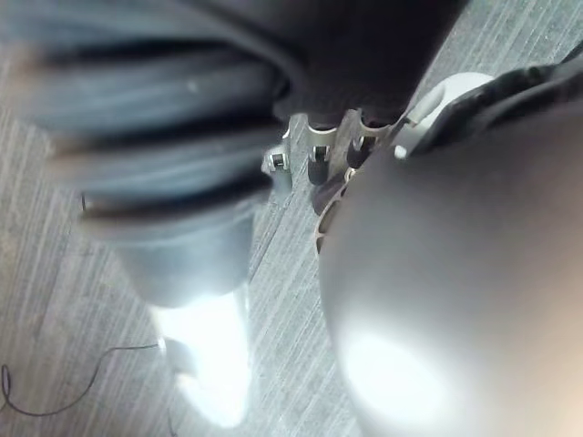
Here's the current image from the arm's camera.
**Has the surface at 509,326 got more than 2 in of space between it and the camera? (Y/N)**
Y.

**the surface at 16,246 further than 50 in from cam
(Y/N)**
N.

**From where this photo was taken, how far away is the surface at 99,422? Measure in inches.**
30.3 in.

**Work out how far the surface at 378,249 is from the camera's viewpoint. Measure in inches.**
4.3 in.

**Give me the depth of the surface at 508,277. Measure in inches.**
2.6 in.

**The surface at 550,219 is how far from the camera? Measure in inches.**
2.9 in.

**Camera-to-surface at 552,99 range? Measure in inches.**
3.3 in.

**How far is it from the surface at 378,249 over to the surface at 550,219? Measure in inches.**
2.0 in.

